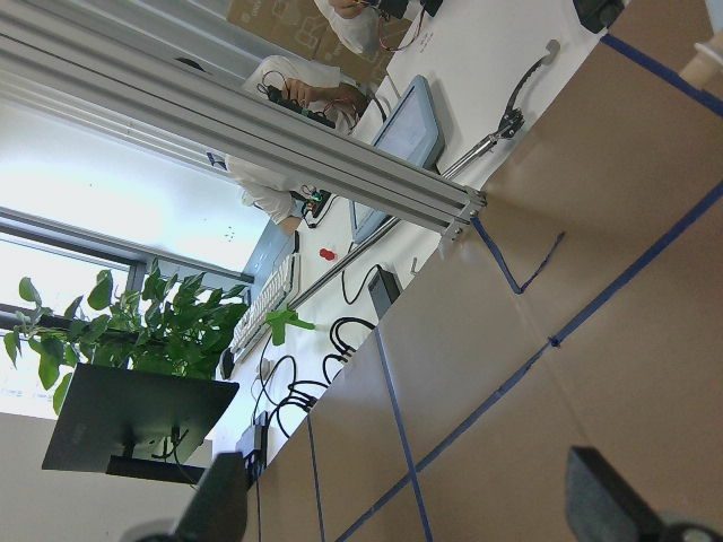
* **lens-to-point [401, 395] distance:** 27.5 inches
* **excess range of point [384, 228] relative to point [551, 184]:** 13.9 inches
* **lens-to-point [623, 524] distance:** 4.4 inches
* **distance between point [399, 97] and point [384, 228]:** 14.7 inches
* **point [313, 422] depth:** 35.6 inches
